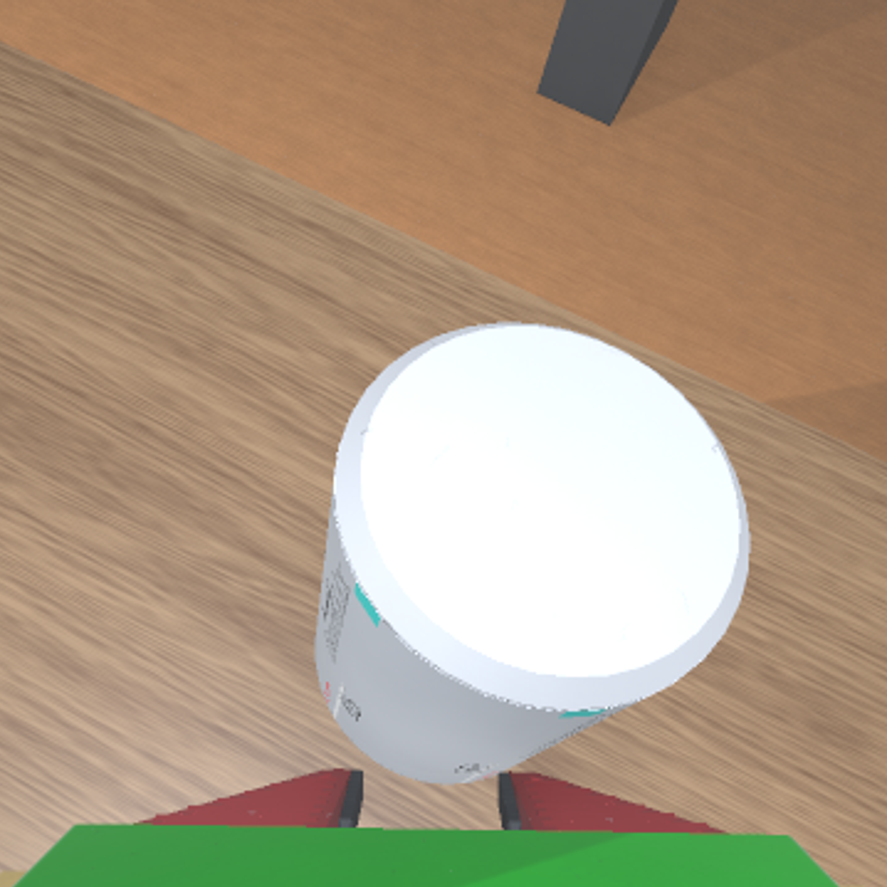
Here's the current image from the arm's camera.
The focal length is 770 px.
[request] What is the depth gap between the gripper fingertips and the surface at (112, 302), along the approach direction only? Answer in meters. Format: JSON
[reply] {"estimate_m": 0.119}
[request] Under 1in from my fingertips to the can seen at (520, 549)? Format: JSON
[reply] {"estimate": false}
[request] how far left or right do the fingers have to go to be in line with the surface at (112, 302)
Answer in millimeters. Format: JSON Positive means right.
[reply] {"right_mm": -110}
